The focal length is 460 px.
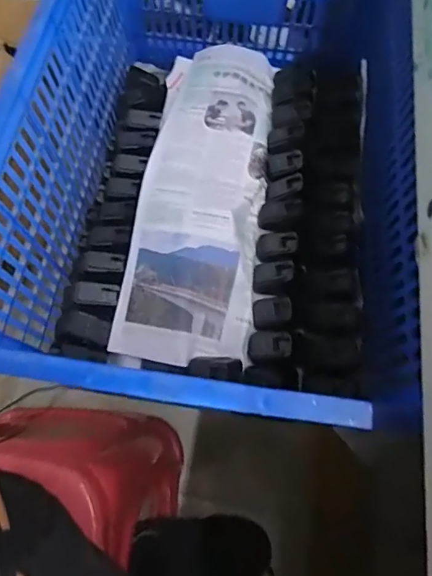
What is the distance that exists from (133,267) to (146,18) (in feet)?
1.570

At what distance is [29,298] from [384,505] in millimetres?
736

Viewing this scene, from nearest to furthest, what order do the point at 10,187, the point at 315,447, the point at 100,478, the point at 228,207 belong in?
the point at 10,187
the point at 100,478
the point at 228,207
the point at 315,447

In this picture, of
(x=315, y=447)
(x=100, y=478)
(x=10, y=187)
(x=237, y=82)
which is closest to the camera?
(x=10, y=187)

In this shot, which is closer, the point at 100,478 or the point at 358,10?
the point at 100,478

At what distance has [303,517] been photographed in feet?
3.160

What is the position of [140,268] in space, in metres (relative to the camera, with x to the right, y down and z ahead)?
(-0.108, -0.033, 0.650)

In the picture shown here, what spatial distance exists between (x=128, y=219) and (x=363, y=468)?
659 mm

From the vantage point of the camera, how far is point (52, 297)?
0.661m

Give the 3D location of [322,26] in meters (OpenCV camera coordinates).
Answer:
(0.187, -0.455, 0.725)

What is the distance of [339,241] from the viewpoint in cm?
63.8

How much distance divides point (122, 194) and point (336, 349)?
0.384m

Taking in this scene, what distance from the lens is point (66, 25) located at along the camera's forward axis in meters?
0.514

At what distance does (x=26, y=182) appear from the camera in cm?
51.3

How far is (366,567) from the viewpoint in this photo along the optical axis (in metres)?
0.898

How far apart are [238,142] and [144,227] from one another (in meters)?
0.194

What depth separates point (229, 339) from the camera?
0.623 m

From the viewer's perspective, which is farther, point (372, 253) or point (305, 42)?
point (305, 42)

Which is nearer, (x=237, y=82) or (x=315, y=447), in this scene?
(x=237, y=82)

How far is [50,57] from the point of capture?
1.645ft

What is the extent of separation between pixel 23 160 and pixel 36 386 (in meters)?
0.612

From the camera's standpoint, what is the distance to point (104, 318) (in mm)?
652

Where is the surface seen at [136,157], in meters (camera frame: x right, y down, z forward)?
(-0.131, -0.218, 0.717)
